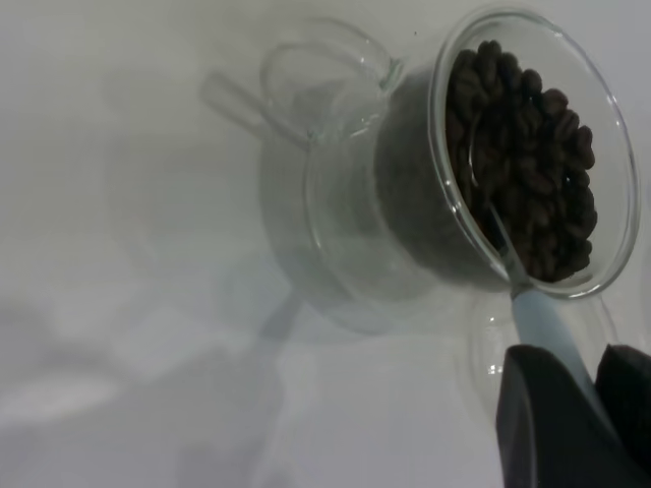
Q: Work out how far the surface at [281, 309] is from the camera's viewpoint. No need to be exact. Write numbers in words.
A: twenty-two centimetres
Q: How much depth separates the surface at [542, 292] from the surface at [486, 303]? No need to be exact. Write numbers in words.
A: nine centimetres
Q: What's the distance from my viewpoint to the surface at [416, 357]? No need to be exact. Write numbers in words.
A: twenty-four centimetres
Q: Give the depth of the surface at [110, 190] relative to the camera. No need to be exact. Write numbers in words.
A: nineteen centimetres
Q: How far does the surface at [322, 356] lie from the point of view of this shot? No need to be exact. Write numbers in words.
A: twenty-two centimetres
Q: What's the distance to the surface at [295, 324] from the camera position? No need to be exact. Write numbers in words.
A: twenty-two centimetres
